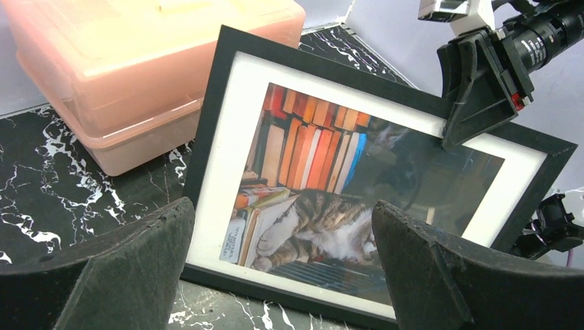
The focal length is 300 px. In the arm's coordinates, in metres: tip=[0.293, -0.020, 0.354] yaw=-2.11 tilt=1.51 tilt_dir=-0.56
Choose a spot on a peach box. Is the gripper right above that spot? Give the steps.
Peach box: at (131, 76)
Where the gripper would land: (215, 316)
Error right in the image ≈ -0.151 m
Error up in the image ≈ 0.229 m
Image right, in the arm's axes = (cos(yaw), sin(yaw)) = (cos(-2.11), sin(-2.11)) = (-0.513, -0.858)
Image up, in the arm's axes = (-sin(yaw), cos(yaw)) = (0.858, -0.513)
Move = error right × image right + error up × image up = -0.151 × (-0.513, -0.858) + 0.229 × (0.858, -0.513) = (0.274, 0.012) m
New position = tip + move = (0.293, -0.020) + (0.274, 0.012) = (0.567, -0.008) m
Distance to move = √(0.274² + 0.012²) = 0.274 m
Lined up (within 0.02 m)? 0.274 ≥ 0.02, so no
